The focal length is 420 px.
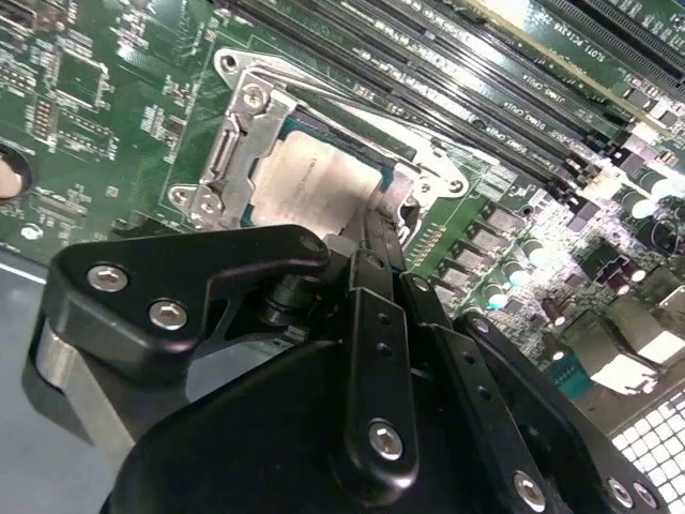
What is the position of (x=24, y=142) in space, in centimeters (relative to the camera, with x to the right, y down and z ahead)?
(-12.2, -4.3, 16.1)

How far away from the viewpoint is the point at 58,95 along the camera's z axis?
0.152 m

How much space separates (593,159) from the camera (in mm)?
149

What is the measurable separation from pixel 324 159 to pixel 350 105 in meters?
0.021

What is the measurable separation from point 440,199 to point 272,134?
0.070 metres

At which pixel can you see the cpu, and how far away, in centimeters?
(317, 181), 15.8 centimeters

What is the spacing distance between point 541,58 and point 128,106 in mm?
146

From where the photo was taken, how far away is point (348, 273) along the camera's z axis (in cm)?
11.2

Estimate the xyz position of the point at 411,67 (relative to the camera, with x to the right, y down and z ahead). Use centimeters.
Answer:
(2.4, -6.3, 14.3)

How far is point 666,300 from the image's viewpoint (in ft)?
0.575

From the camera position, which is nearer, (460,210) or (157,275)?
(157,275)

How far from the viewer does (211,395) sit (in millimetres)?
66

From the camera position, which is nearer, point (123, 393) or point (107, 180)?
point (123, 393)

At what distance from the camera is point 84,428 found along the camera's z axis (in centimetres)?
7.4

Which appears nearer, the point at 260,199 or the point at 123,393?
the point at 123,393

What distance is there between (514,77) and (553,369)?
0.149m

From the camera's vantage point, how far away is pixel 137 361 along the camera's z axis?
66mm

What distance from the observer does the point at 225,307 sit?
94 millimetres
